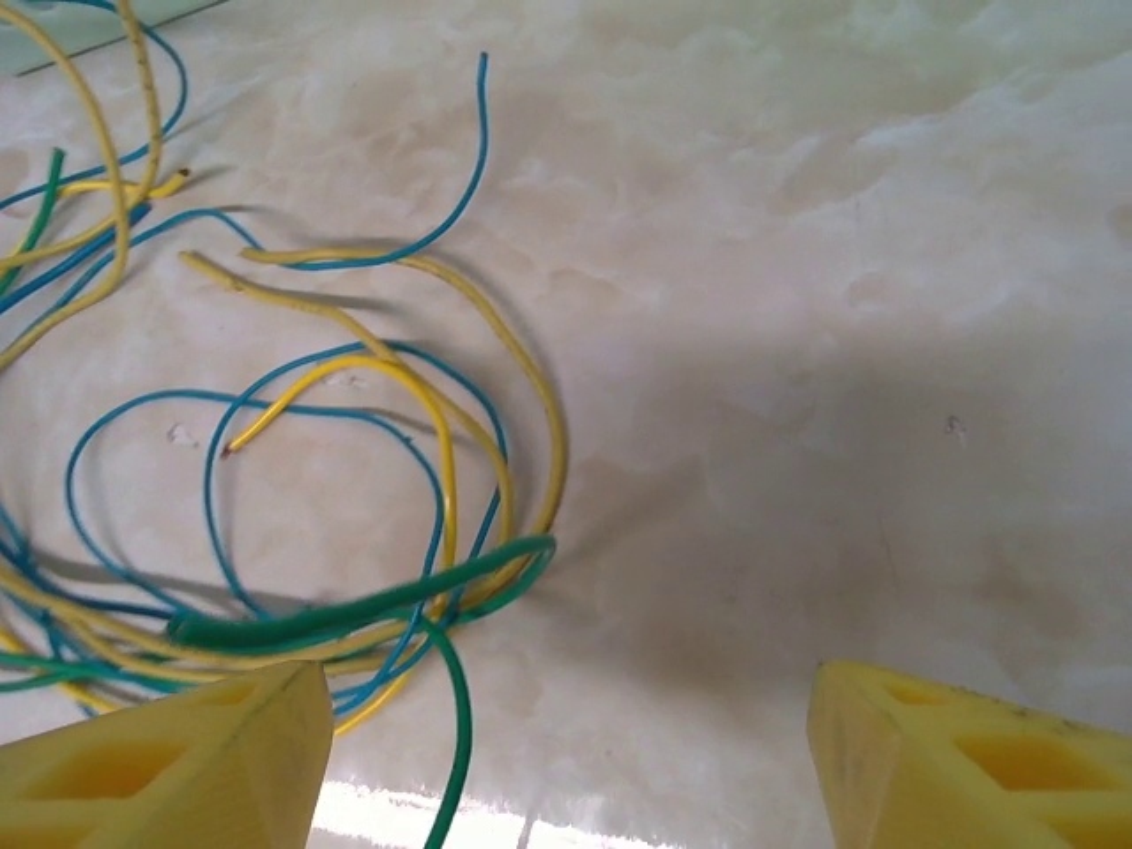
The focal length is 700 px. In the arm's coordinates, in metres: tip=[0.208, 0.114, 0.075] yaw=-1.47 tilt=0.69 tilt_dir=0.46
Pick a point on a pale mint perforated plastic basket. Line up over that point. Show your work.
Pale mint perforated plastic basket: at (80, 27)
Spot straight below the gripper: (650, 641)
Error right in the picture ~ -0.175 m
Error up in the picture ~ 0.187 m
Picture right, in the arm's axes = (cos(yaw), sin(yaw)) = (cos(-1.47), sin(-1.47)) = (0.101, -0.995)
Picture up, in the arm's axes = (-sin(yaw), cos(yaw)) = (0.995, 0.101)
Move = error right * picture right + error up * picture up = -0.175 * (0.101, -0.995) + 0.187 * (0.995, 0.101) = (0.168, 0.193) m
Target = tip + move = (0.208, 0.114) + (0.168, 0.193) = (0.376, 0.307) m
Length of the move = sqrt(0.168**2 + 0.193**2) = 0.256 m
Lined up already (within 0.02 m)? 0.256 >= 0.02, so no
